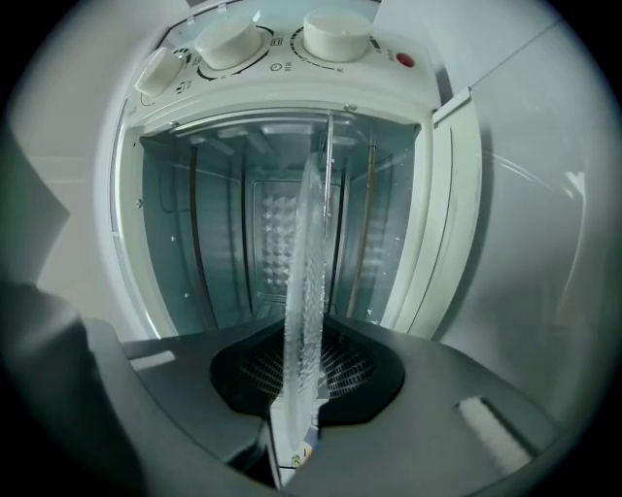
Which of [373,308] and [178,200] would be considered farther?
[373,308]

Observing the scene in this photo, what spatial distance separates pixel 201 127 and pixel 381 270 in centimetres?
20.5

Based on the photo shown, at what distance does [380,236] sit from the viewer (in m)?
0.15

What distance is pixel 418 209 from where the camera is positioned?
3.12 inches

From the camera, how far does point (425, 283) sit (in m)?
0.07

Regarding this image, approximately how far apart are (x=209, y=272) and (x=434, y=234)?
9.48 inches

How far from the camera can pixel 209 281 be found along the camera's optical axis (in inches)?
6.96

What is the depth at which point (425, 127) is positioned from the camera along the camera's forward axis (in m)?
0.06

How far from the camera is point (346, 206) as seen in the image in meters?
0.26

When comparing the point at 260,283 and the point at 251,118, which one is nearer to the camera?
the point at 251,118

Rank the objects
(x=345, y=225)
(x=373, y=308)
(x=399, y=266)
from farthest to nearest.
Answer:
(x=345, y=225), (x=373, y=308), (x=399, y=266)

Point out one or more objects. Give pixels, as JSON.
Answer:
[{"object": "oven", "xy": [292, 92]}]

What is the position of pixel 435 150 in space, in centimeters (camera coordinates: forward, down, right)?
(6.1, -5.4, 7.2)

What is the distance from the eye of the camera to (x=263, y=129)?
0.09 metres

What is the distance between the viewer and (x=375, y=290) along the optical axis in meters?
0.16

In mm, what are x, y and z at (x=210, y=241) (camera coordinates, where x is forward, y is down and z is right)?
(177, -4, -139)

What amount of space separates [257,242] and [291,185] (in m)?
0.15
